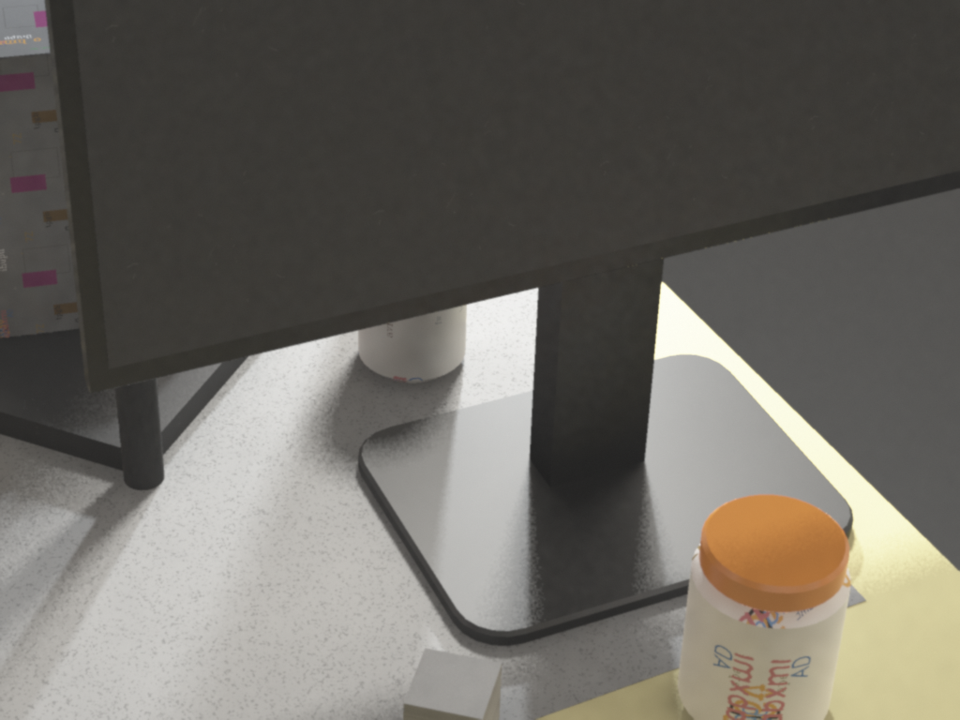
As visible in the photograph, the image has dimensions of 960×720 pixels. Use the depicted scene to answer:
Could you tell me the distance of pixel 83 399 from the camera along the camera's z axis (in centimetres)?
111.0

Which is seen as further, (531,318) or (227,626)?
(531,318)

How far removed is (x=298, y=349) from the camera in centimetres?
117.8

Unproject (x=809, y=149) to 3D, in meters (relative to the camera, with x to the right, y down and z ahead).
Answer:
(0.158, -0.101, 1.000)

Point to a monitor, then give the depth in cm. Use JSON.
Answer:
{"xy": [480, 193], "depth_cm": 93.1}

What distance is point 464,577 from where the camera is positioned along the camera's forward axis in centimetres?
101.4

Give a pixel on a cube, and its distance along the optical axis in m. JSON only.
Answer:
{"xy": [454, 688], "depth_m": 0.918}

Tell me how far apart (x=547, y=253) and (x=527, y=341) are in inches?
8.88

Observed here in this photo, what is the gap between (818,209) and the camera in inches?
40.41

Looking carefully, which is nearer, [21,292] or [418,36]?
[418,36]

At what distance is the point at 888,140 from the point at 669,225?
4.76 inches

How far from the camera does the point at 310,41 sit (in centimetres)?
85.0

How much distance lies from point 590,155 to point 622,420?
0.174 metres

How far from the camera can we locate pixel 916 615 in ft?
3.334

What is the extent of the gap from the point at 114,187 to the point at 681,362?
412 mm

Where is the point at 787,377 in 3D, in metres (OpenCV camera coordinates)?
(0.350, 0.020, 2.383)

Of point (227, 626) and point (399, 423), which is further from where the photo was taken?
point (399, 423)

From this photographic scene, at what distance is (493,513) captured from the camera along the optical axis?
3.455ft

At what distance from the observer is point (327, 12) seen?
2.776ft
